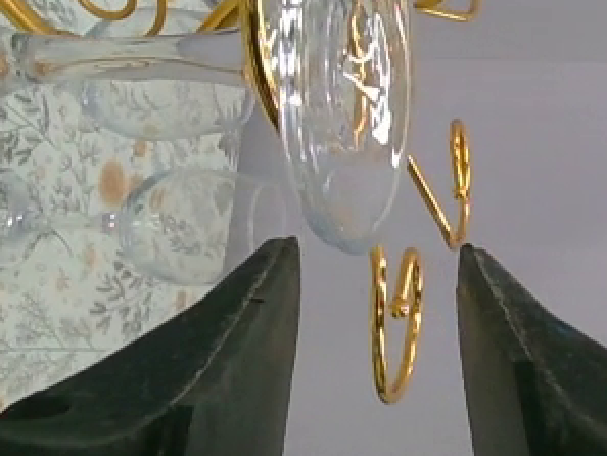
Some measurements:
How far back from the lens is point column 348, row 326? Approximately 91.5 centimeters.
Please estimate how far point column 567, row 373 lies from point column 99, row 356. Approximately 64.8 centimeters.
From where this photo was taken, how far away is point column 99, row 356? Approximately 69.6 centimeters.
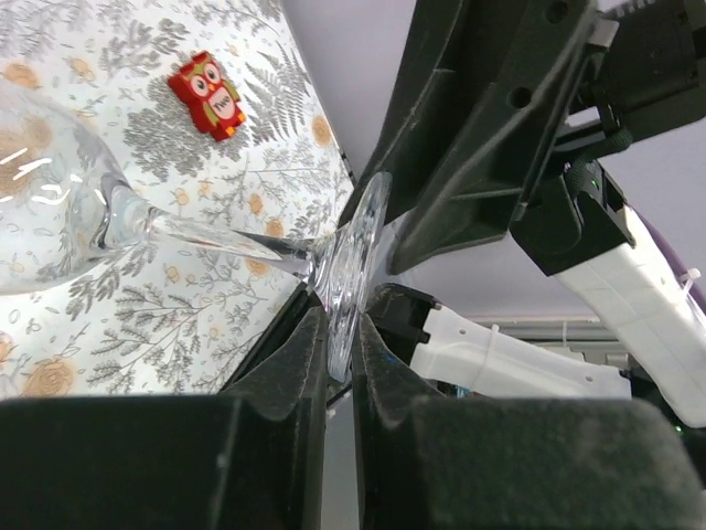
How far back from the lens is point column 416, row 192? Approximately 20.8 centimeters.
Please estimate how far point column 554, row 228 lies from point column 654, row 335. Approximately 12.8 centimeters.
From where this photo was taken, how far away is point column 136, row 87? Approximately 34.9 centimeters.
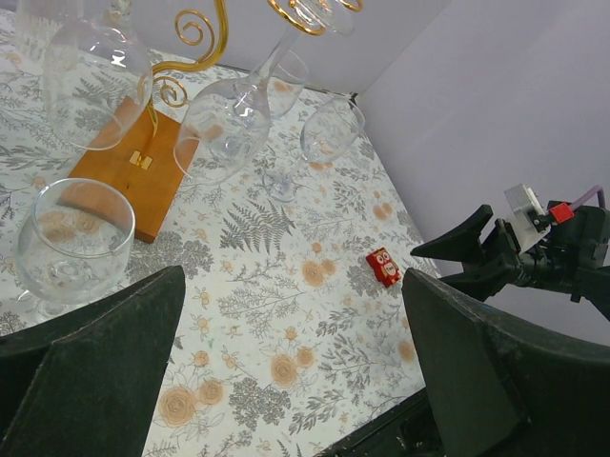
How far back from the lens is the small red owl block at column 384, row 268? Approximately 70.7 centimeters.
Please estimate how far the small red owl block at column 384, row 268 lies from point column 590, row 99. Approximately 47.0 centimeters.
From where this photo was taken, how far away is point column 117, row 441? Approximately 9.5 centimeters.
